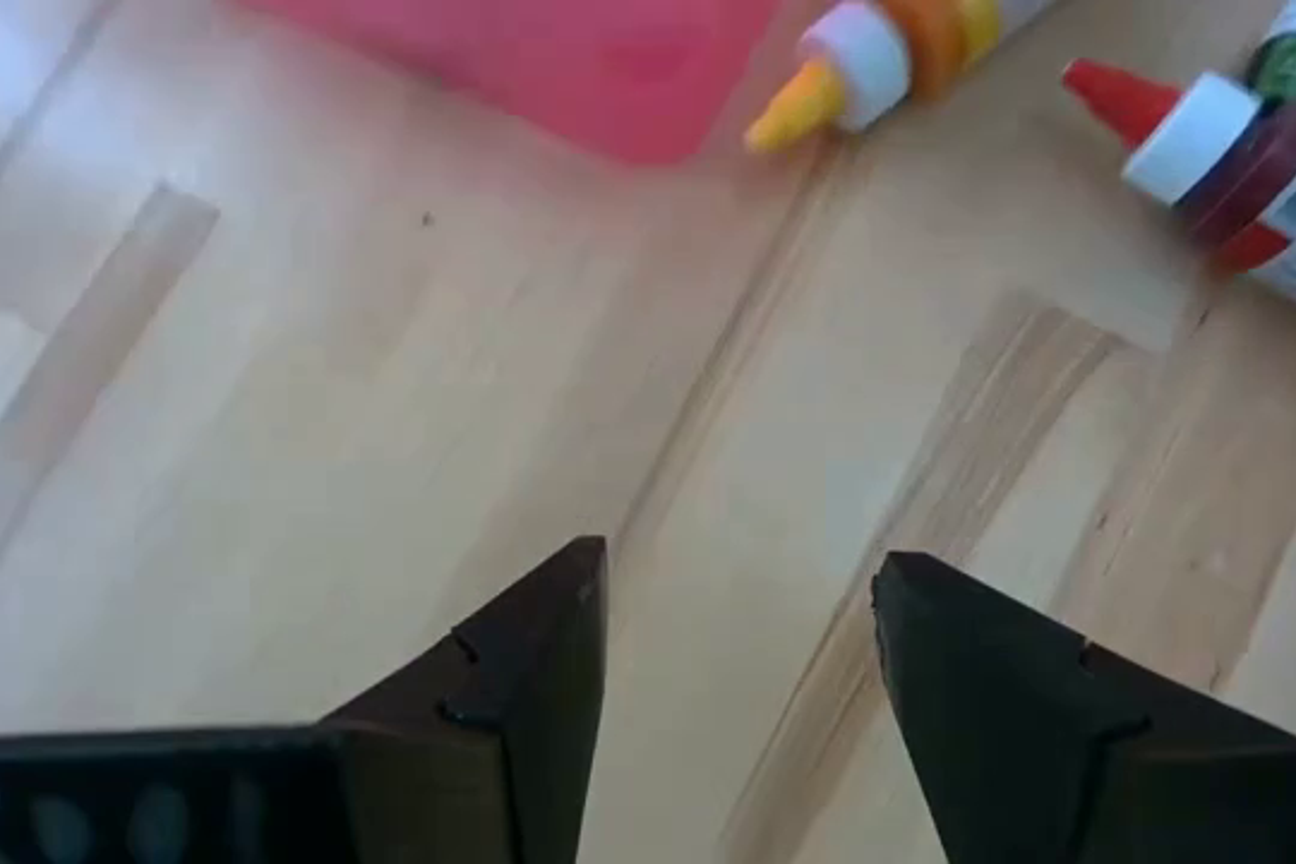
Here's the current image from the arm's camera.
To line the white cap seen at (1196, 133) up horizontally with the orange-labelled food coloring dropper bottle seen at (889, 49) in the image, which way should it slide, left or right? left
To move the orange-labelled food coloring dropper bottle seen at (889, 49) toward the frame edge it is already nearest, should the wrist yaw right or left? left
